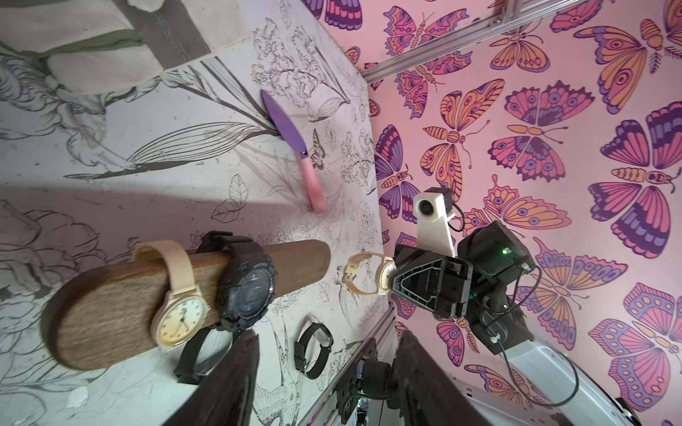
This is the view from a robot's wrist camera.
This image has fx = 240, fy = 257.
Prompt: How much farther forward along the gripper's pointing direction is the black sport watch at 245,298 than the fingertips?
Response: Approx. 7.2 centimetres.

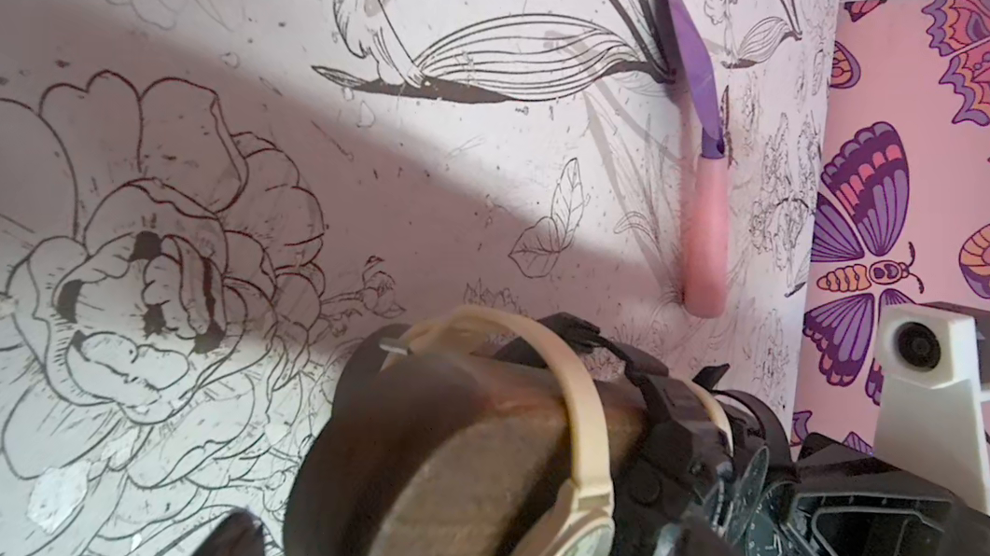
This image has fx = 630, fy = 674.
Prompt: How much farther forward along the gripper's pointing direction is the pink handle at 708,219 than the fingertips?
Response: Approx. 28.3 centimetres.

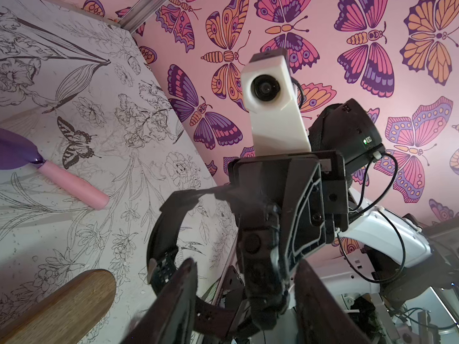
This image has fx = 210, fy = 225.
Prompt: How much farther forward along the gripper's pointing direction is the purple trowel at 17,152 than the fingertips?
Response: Approx. 18.0 centimetres.

